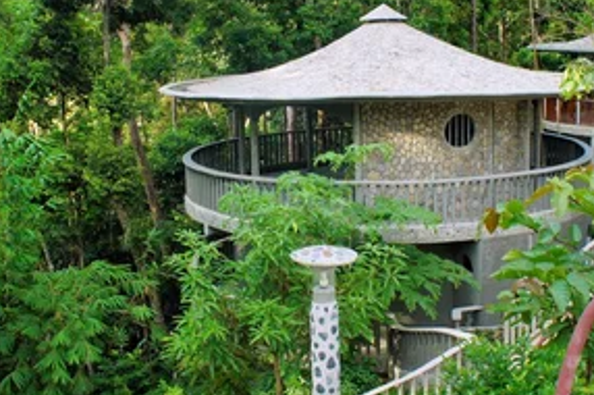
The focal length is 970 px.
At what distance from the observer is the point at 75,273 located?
1420cm

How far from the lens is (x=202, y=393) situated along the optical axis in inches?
412

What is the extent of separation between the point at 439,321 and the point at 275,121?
12195mm

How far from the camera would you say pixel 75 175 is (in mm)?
21150

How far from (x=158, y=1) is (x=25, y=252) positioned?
24.3 ft

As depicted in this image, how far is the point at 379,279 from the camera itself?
10.1 m

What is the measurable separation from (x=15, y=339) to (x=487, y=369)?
9.05m

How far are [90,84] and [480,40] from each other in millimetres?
16043

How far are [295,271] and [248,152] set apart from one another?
11.0 m

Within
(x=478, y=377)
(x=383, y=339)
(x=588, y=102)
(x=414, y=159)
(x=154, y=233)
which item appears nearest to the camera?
(x=478, y=377)

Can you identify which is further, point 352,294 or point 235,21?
point 235,21

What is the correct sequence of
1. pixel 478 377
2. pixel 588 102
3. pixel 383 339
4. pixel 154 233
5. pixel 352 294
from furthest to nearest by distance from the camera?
pixel 588 102
pixel 154 233
pixel 383 339
pixel 352 294
pixel 478 377

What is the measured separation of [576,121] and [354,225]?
621 inches

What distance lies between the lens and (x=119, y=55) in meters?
24.2

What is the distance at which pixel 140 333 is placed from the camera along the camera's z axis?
19.6m

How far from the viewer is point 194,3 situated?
21.7 m

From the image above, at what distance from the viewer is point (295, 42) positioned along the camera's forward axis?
2423cm

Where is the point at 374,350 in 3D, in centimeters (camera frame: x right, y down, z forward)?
(110, 214, 1357)

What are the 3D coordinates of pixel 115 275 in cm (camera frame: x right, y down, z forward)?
(-284, 122, 1527)

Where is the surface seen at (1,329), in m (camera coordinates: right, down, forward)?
(-3.99, 1.78, 13.21)

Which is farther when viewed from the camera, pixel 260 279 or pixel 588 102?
pixel 588 102

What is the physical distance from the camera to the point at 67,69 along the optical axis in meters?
20.1

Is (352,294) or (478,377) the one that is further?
(352,294)
